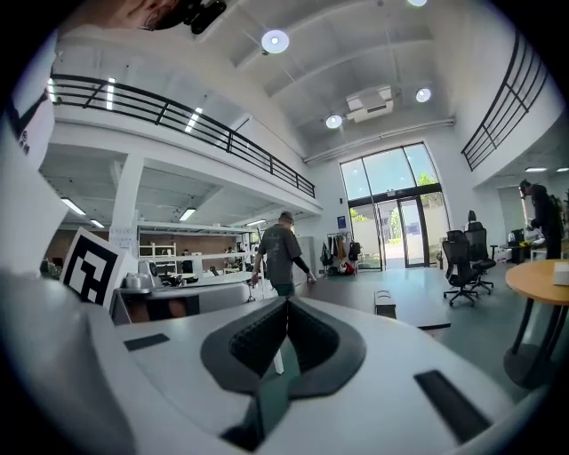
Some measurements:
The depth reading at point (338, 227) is 4.9 meters.
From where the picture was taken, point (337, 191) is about 5.0 meters away.
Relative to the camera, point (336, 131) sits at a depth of 4.8 meters.
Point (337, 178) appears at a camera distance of 5.0 meters.
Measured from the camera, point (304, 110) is 3.9 meters away.
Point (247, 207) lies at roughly 4.3 meters from the camera.
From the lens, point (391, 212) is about 4.1 meters away.
